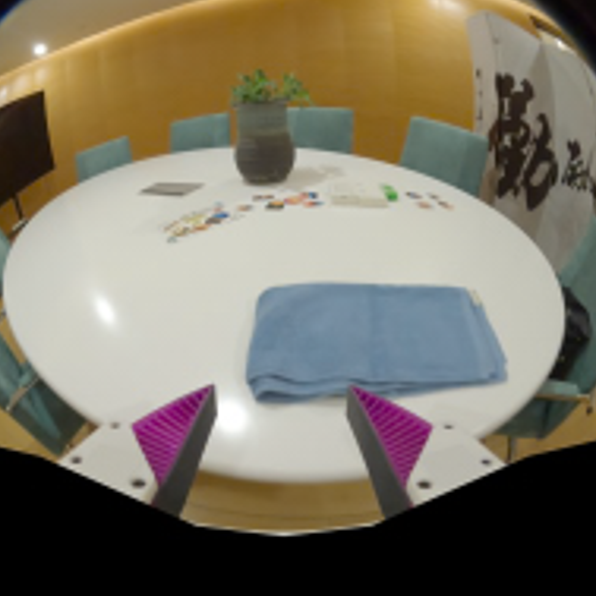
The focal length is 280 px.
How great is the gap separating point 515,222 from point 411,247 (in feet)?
4.19

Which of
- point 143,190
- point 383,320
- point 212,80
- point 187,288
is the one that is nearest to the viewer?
point 383,320

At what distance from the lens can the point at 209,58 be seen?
208.1cm

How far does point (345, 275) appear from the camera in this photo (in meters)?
0.47

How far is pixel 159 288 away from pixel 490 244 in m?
0.74

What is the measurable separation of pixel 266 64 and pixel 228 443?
3294 mm

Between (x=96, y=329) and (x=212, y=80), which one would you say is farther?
(x=212, y=80)

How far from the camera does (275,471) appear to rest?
0.767 feet

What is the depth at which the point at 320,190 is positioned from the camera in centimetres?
78.3

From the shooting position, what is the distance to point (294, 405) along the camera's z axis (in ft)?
0.96

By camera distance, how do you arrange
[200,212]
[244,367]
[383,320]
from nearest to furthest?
[244,367], [383,320], [200,212]

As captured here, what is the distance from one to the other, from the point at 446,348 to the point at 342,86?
2880mm

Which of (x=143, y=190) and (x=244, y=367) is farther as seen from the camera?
(x=143, y=190)

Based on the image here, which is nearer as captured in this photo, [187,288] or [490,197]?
[187,288]

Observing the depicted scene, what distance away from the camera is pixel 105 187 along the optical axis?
3.732 ft

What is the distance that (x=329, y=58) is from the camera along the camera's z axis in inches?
77.74

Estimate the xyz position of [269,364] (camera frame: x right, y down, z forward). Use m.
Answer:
(-0.031, 0.075, 0.304)

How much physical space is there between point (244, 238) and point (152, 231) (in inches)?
10.60

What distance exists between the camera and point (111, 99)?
2107 mm

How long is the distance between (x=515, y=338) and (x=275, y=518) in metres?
0.95

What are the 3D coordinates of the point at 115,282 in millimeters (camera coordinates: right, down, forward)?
(-371, -29, 473)

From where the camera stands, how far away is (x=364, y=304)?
378 millimetres

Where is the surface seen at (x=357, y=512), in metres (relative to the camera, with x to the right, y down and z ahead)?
(0.225, 0.768, 0.735)
